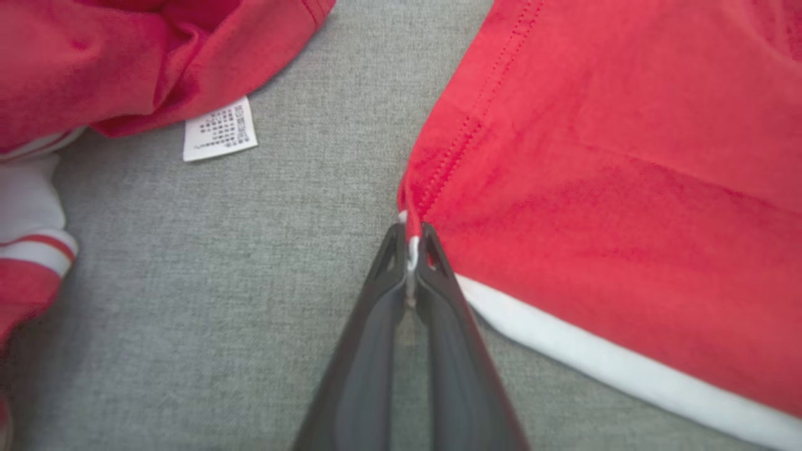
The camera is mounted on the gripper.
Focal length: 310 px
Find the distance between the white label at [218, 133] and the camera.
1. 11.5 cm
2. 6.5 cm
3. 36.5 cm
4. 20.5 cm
1
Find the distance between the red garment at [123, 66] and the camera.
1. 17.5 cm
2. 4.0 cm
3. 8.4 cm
3
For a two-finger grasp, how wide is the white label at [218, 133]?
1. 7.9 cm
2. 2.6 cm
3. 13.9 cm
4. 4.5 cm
2
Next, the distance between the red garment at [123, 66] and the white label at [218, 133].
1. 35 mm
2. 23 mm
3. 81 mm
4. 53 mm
1
